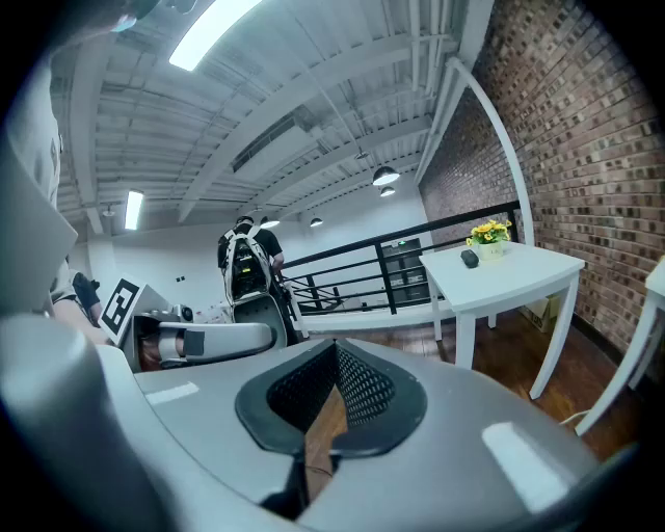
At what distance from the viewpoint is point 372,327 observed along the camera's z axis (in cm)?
168.9

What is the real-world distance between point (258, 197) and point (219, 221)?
1.377 metres

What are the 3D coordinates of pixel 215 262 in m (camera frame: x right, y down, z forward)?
(-3.270, 0.056, 3.745)

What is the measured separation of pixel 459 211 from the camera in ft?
8.691

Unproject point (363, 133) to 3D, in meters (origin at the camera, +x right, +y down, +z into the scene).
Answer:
(0.605, -2.608, 2.677)

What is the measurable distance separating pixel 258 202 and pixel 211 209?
1404mm

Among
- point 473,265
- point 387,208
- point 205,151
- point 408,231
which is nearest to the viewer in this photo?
point 473,265

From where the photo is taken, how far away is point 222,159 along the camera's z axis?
1.807 m

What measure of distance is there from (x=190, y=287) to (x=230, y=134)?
354.1cm

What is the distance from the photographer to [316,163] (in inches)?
126.47

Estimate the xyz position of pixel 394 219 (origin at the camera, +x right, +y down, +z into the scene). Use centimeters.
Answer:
(257.9, -173.0, 631.9)

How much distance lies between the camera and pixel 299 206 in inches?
226.92

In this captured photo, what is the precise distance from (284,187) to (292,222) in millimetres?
3448

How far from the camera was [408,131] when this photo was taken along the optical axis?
7.868ft

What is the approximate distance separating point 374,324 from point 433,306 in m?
0.754

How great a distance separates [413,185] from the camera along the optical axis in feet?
19.110

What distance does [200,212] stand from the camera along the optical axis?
343.3 centimetres

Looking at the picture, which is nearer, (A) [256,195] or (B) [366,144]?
(B) [366,144]

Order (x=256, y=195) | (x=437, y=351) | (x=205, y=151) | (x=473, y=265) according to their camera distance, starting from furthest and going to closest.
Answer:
(x=256, y=195) → (x=205, y=151) → (x=437, y=351) → (x=473, y=265)

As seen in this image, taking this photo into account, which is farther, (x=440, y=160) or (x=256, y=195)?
(x=256, y=195)

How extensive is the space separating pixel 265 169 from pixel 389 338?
3173 millimetres

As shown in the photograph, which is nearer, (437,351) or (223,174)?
(437,351)

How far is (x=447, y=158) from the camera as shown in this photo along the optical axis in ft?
7.703
